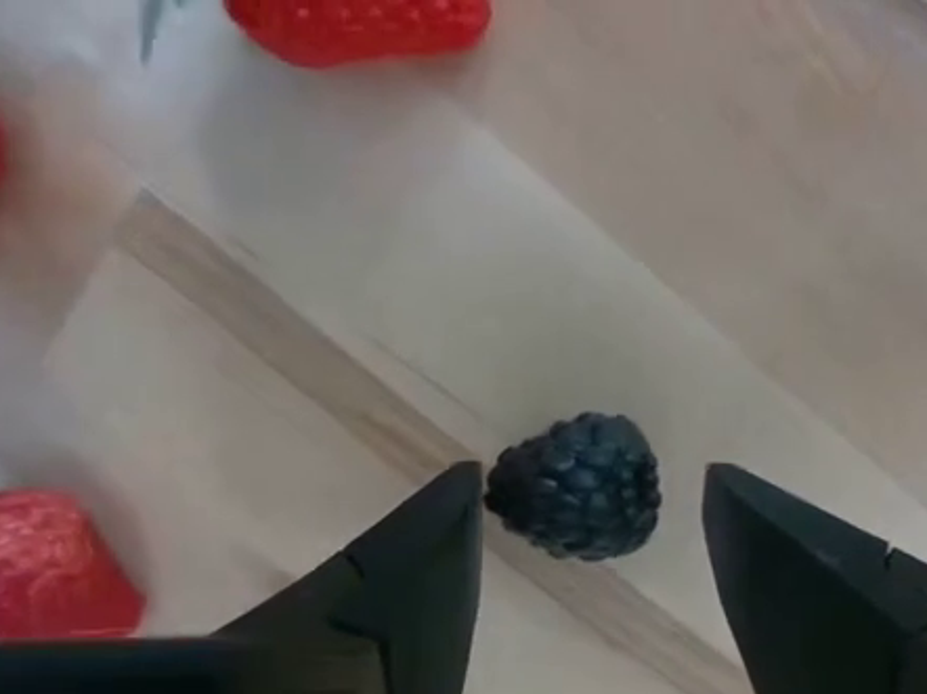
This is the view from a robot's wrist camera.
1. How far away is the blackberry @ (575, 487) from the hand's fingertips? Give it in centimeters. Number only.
0.7
